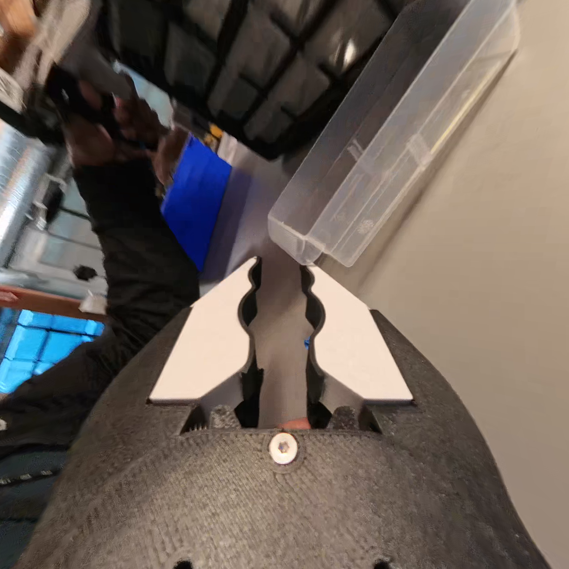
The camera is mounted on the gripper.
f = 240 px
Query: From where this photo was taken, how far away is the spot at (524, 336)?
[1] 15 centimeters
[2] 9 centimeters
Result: [2] 9 centimeters
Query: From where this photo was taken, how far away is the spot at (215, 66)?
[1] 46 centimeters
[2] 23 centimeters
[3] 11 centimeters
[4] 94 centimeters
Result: [2] 23 centimeters
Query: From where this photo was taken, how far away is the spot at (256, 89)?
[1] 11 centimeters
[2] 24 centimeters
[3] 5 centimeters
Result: [2] 24 centimeters
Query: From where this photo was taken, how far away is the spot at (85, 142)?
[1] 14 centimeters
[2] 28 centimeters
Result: [2] 28 centimeters
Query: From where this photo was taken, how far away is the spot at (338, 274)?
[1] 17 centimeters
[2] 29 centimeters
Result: [1] 17 centimeters
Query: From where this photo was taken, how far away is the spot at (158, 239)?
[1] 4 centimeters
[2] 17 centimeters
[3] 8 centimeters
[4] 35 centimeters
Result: [4] 35 centimeters
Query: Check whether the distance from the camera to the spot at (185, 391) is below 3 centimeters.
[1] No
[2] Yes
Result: [1] No
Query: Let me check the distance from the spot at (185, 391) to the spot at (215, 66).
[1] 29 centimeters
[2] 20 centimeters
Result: [1] 29 centimeters
